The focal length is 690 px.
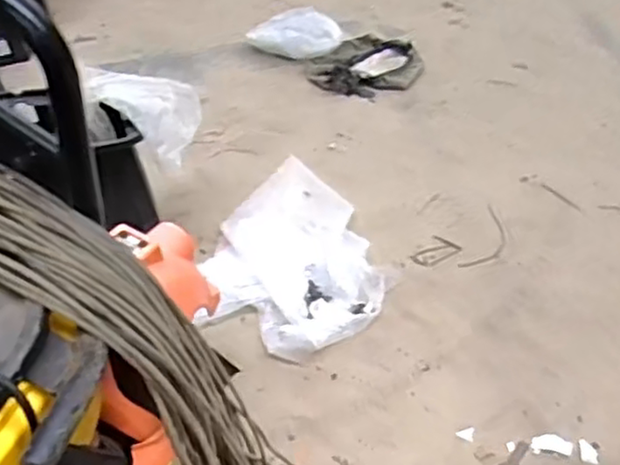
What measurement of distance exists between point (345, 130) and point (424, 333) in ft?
2.140

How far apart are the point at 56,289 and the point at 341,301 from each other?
77.2cm

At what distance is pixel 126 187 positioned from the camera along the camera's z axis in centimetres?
118.7

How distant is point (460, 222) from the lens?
1311mm

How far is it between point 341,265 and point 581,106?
2.444ft

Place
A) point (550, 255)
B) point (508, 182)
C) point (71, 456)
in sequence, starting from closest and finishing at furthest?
point (71, 456)
point (550, 255)
point (508, 182)

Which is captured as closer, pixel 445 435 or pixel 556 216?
pixel 445 435

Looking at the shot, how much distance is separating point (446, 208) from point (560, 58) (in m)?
0.681

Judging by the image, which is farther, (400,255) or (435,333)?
(400,255)

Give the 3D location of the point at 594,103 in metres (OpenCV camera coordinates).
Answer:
(0.646, -0.293, 1.559)

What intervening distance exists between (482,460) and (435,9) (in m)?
1.560

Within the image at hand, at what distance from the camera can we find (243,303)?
1.203 meters

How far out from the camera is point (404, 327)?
1133mm

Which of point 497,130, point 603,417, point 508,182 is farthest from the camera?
point 497,130

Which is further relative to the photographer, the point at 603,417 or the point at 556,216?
the point at 556,216

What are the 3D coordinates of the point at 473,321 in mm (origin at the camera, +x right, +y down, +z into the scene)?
(268, 145, 1128)

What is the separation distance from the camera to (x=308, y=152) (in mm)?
1599

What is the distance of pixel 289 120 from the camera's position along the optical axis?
170.6 cm

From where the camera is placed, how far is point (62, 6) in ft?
8.596

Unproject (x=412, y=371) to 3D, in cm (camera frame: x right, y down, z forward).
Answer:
(15.7, 21.2, 105.8)

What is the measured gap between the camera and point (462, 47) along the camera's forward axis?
1.913 metres

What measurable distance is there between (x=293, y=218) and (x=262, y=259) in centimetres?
12.8

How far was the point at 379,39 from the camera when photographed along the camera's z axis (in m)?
1.964
